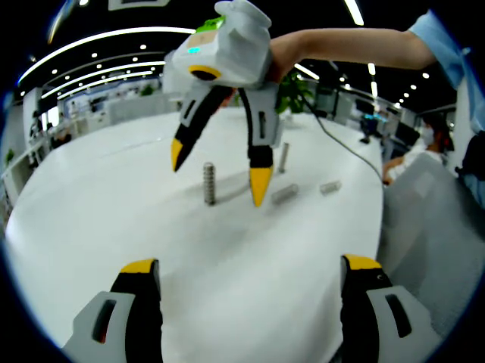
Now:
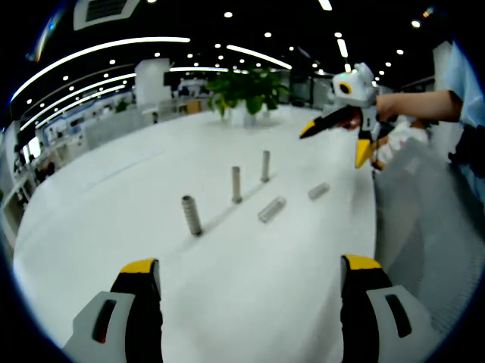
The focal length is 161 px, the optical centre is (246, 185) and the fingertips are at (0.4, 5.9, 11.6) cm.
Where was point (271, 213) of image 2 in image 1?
[284, 198]
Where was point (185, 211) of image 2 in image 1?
[205, 176]
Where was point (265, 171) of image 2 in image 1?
[283, 162]
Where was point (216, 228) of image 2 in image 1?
[229, 201]
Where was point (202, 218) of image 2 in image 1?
[218, 191]
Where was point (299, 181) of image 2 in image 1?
[313, 176]
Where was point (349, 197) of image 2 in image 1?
[359, 197]
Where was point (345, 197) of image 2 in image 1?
[355, 196]
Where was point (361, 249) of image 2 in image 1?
[364, 250]
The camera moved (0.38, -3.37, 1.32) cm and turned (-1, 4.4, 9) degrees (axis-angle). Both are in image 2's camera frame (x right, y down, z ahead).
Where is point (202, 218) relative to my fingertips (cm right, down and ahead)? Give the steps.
Match in image 1: (218, 191)
Lens distortion: too large to triangulate
Depth ≈ 21.8 cm
Right of the camera ≈ -6.2 cm
Down from the camera ≈ 4.8 cm
Offset = (right, down, depth) - fingertips = (-6.2, 4.8, 21.8) - (0.4, 5.9, 11.6) = (-6.6, -1.1, 10.2) cm
Between the fingers? no
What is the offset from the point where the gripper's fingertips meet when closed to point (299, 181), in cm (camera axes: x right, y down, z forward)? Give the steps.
Match in image 1: (313, 176)
Lens distortion: small
Corrected for the turn = (313, 176) rotated by (1, -4.4, -9) degrees = (297, 164)
Parallax in y = 164 - 181 = -17 px
Pixels from centre = 164 - 185 = -21 px
Depth = (focal length × move down - pixels from centre × move ahead) / parallax = (161 × (-3.37) - (-21) × 1.32) / (-17) = (-542.57 - (-27.72)) / (-17) = -514.85 / (-17) = 30.3 cm
Right of the camera ≈ 10.3 cm
Down from the camera ≈ -0.8 cm
Offset = (right, down, depth) - fingertips = (10.3, -0.8, 30.3) - (0.4, 5.9, 11.6) = (9.9, -6.7, 18.7) cm
Between the fingers? no
